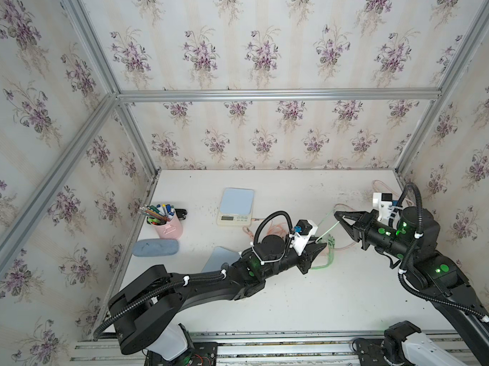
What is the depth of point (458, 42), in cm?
85.3
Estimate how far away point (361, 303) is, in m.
0.841
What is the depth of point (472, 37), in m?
0.813
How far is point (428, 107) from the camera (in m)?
1.022
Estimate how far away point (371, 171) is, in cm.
125.8
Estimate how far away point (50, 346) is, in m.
0.680
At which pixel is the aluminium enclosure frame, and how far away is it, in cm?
(438, 95), 96.0 cm
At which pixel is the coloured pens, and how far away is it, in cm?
(159, 214), 94.0 cm
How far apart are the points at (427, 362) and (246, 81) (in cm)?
97.7
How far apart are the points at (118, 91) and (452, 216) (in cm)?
128.0
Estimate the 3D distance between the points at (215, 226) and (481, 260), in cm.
91.9
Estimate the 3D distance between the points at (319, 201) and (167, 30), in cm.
81.3
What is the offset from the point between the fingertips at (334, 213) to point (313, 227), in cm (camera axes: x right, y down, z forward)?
-6.2, 3.1, -3.1
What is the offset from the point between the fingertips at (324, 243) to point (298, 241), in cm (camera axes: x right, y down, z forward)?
-8.3, -2.0, -8.2
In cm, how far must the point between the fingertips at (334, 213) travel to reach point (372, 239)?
12.0
